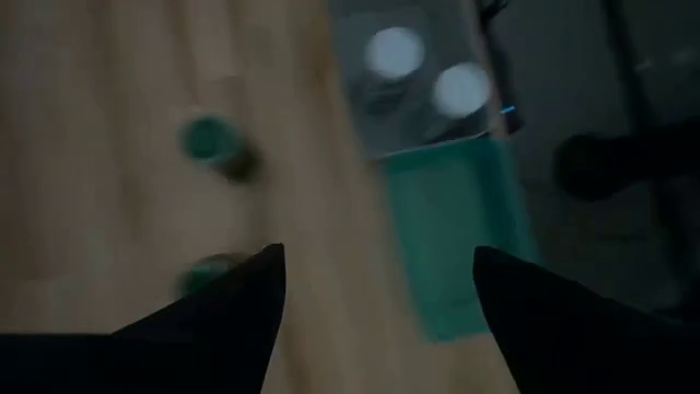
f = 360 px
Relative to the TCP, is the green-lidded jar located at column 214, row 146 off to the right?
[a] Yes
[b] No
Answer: [b]
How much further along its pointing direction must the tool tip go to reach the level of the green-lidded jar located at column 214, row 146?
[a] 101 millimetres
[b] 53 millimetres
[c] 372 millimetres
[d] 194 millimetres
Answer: [d]
